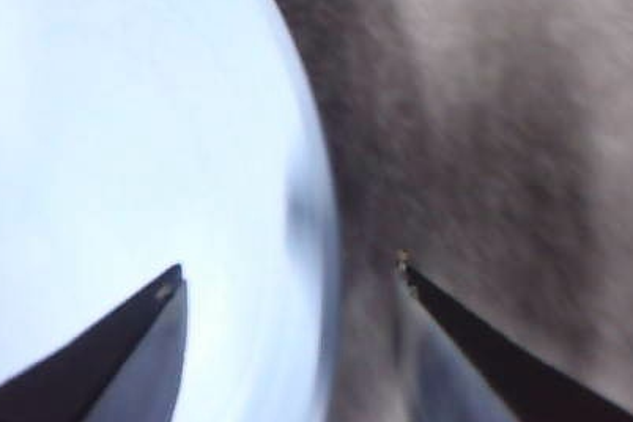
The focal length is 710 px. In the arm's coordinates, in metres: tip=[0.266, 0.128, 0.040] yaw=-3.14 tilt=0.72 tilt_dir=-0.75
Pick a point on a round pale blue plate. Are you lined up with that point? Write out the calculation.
Round pale blue plate: at (8, 164)
Going straight down, the gripper lands at: (332, 308)
Gap right in the image ≈ -0.107 m
Gap up in the image ≈ 0.030 m
Image right, in the arm's axes = (cos(yaw), sin(yaw)) = (cos(-3.14), sin(-3.14)) = (-1.000, -0.002)
Image up, in the arm's axes = (-sin(yaw), cos(yaw)) = (0.002, -1.000)
Move = gap right × image right + gap up × image up = -0.107 × (-1.000, -0.002) + 0.030 × (0.002, -1.000) = (0.107, -0.030) m
Goal = tip + move = (0.266, 0.128) + (0.107, -0.030) = (0.373, 0.098) m
Distance to move = √(0.107² + (-0.030)²) = 0.111 m
Lined up (within 0.02 m)? 0.111 ≥ 0.02, so no
